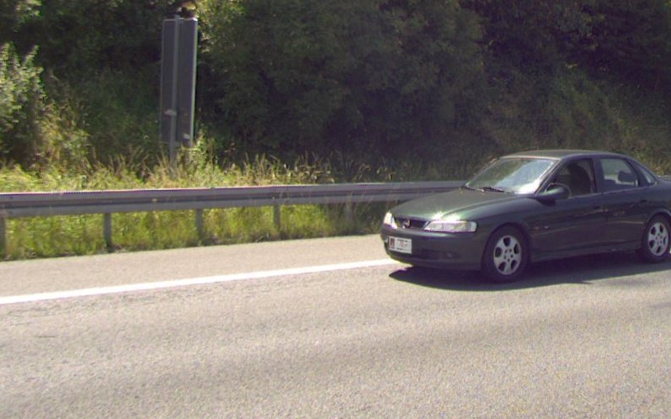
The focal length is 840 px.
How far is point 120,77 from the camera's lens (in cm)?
1809

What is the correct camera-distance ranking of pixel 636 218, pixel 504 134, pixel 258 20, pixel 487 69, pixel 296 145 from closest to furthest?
1. pixel 636 218
2. pixel 258 20
3. pixel 296 145
4. pixel 504 134
5. pixel 487 69

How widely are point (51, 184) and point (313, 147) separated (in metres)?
6.61

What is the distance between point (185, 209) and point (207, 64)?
5.91m

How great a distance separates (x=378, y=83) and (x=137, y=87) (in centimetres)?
527

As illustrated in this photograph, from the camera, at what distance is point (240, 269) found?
10.0m

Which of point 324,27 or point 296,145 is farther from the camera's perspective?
point 296,145

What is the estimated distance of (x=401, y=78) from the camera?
18.6 meters

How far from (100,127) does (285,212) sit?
193 inches

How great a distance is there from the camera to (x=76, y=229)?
12420 millimetres

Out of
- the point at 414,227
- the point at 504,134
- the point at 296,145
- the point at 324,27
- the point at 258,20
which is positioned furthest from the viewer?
the point at 504,134

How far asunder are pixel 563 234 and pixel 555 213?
0.98 feet

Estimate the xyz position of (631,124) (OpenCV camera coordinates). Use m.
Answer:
(9.37, -2.55, 25.36)

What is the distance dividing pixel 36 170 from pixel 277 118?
5.08 m

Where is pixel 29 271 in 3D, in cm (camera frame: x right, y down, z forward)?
(-341, 65, 1020)

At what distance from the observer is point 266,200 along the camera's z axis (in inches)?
533

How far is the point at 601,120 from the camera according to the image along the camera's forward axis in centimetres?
2483

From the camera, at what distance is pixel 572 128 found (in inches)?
916

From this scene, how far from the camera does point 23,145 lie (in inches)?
604

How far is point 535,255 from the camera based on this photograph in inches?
361

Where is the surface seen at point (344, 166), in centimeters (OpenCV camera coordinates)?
(24, -91, 1831)

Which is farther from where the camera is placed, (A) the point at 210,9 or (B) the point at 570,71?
(B) the point at 570,71

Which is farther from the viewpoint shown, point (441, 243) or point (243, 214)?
point (243, 214)
